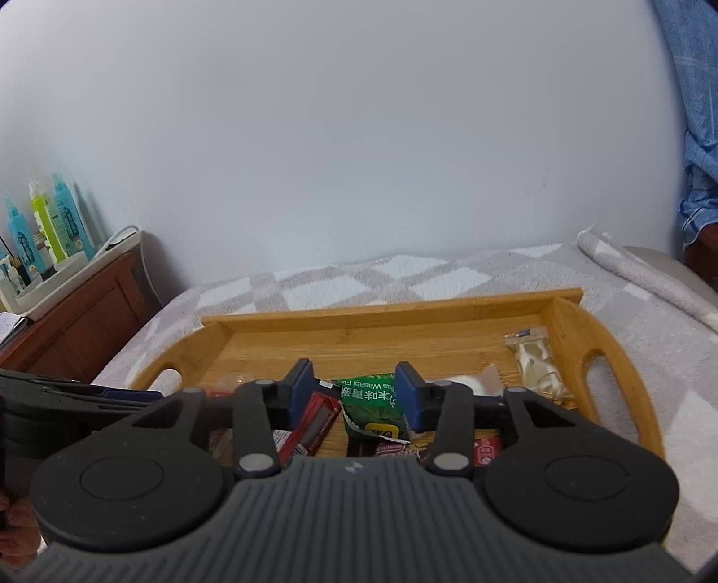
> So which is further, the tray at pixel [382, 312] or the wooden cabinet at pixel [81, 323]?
the wooden cabinet
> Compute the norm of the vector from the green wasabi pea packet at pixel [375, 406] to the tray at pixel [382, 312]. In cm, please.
10.9 cm
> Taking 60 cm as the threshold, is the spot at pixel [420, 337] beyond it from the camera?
no
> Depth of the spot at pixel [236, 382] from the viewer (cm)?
26.4 cm
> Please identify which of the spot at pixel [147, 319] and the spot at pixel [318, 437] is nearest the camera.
the spot at pixel [318, 437]
